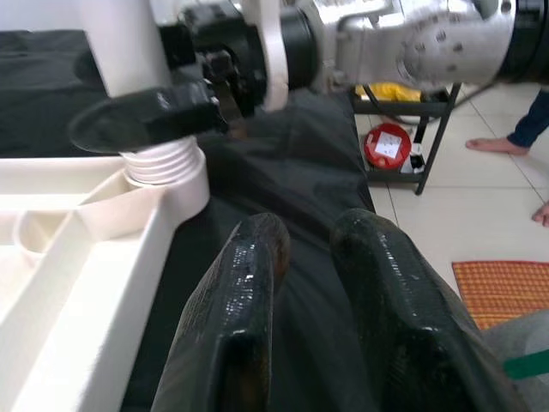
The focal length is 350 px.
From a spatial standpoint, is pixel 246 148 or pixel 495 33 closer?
pixel 495 33

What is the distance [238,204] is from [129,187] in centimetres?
9.1

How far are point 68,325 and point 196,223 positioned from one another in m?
0.113

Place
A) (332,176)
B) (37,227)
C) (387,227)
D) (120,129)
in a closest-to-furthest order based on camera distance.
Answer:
(387,227) < (120,129) < (37,227) < (332,176)

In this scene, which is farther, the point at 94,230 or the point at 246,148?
the point at 246,148

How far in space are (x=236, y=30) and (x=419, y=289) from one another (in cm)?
16.9

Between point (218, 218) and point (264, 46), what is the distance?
0.151m

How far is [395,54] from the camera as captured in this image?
19.9cm

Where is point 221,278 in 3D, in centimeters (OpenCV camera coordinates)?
(-1.1, 1.4, 6.6)

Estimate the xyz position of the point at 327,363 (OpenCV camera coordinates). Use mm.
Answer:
(30, 96, 210)

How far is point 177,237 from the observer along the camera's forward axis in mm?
273

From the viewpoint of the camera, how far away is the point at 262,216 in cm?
9.0

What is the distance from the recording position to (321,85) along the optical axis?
0.706 ft

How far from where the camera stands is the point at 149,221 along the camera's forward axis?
225 millimetres

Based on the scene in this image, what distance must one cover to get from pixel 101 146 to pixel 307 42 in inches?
5.05

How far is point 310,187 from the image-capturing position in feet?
1.090

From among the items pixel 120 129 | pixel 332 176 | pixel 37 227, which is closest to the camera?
pixel 120 129

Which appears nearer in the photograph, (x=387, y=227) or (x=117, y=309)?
(x=387, y=227)

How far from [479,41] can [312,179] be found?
18.1 cm

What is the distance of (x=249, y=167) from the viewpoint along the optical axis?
35.3cm

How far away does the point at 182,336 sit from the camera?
6.1 cm

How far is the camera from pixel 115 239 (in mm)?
260

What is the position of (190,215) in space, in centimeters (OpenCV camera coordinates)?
(-7.0, 0.9, 27.8)
